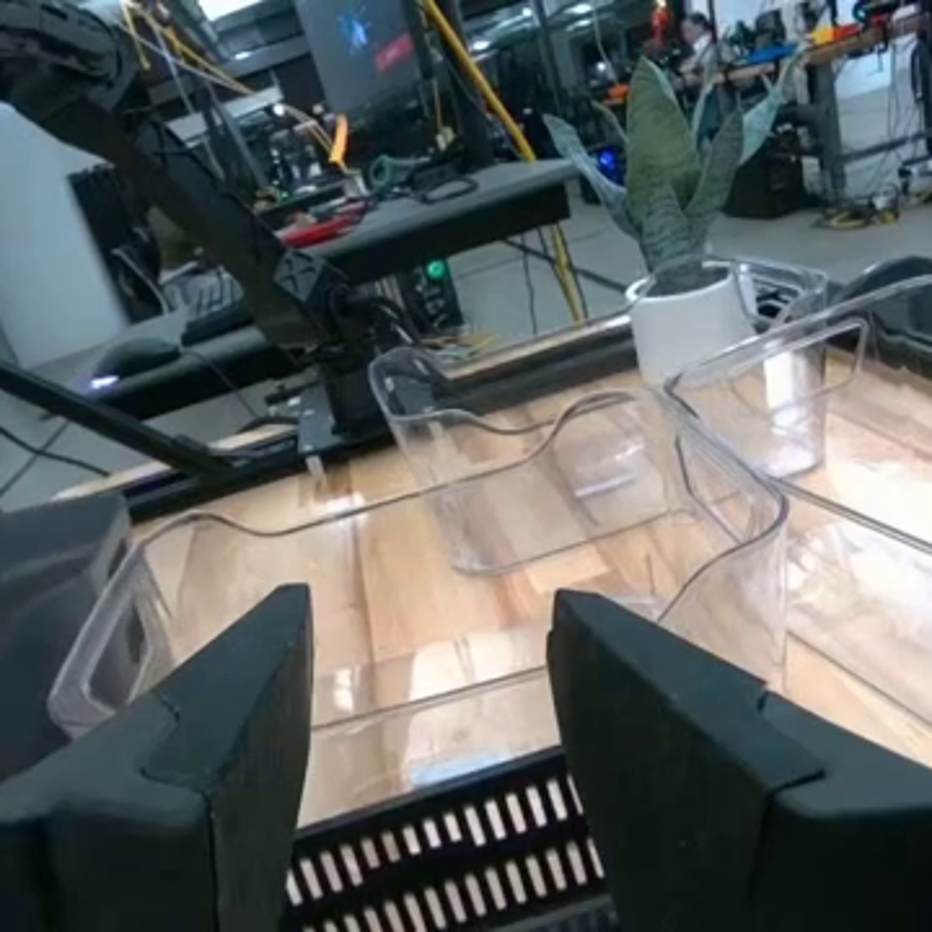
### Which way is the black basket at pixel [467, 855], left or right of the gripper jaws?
Right.

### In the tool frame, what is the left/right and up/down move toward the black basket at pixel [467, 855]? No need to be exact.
Right: 2 cm / down: 15 cm.

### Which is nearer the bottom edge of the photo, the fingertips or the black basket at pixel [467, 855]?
The black basket at pixel [467, 855].

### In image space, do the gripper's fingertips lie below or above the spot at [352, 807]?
Above.

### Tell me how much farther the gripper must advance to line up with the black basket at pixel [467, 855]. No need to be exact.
Around 11 cm.

